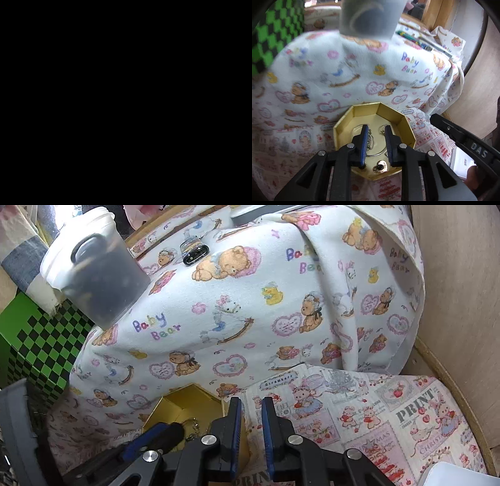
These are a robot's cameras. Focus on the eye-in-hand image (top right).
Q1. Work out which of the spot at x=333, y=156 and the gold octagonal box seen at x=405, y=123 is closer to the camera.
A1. The spot at x=333, y=156 is nearer the lens.

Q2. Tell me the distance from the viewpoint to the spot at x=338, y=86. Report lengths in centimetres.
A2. It's about 11.1 centimetres away.

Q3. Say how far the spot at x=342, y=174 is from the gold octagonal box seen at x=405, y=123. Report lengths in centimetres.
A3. Around 13.5 centimetres.

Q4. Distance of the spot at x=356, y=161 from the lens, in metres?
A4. It's 0.063 metres away.

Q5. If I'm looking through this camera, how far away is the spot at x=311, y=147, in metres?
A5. 0.128 metres.

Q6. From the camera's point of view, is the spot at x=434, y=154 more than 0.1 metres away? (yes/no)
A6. No.

